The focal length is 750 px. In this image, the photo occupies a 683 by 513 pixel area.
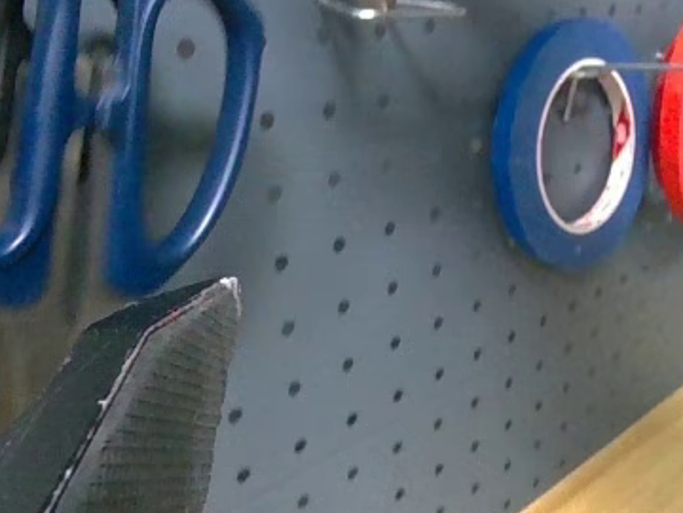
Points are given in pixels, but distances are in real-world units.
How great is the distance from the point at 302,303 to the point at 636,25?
23.1cm

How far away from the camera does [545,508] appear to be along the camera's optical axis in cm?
39.7

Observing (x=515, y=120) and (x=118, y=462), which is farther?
(x=515, y=120)

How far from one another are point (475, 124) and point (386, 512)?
0.18 m

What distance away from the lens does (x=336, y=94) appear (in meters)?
0.26

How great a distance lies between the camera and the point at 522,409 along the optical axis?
385 mm

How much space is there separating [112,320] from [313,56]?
0.18 m

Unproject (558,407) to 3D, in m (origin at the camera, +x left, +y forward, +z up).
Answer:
(-0.120, 0.408, -0.084)

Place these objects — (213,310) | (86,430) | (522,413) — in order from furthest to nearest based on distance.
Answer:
(522,413) > (213,310) > (86,430)

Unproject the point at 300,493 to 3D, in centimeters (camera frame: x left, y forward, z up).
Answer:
(1.6, 30.5, -9.5)

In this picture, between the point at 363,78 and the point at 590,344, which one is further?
the point at 590,344

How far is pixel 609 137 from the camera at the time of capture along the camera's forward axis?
360 millimetres

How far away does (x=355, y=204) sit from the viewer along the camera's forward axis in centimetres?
27.6

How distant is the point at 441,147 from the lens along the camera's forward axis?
29.6 centimetres

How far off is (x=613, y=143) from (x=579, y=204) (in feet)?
0.12

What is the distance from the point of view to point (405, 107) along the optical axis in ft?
0.91

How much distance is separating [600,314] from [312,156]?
23.1 centimetres

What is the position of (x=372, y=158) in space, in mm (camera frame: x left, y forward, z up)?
(-11, 275, 36)

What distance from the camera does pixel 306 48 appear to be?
24.4 centimetres

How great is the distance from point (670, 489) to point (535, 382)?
0.348ft

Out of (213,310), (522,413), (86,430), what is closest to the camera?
(86,430)

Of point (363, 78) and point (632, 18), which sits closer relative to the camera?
point (363, 78)

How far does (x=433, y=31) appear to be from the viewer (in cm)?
27.7
